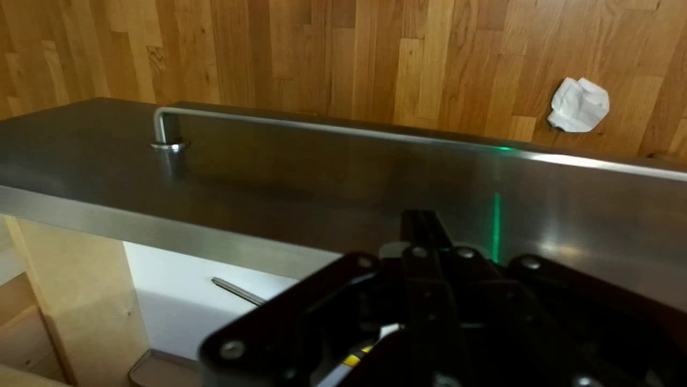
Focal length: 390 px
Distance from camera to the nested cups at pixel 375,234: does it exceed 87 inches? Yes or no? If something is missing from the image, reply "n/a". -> n/a
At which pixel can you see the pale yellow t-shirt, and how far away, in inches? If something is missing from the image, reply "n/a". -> n/a
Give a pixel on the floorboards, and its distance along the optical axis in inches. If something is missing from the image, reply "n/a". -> 365,54, 38 inches
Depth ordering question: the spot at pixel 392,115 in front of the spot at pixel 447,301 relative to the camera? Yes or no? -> No
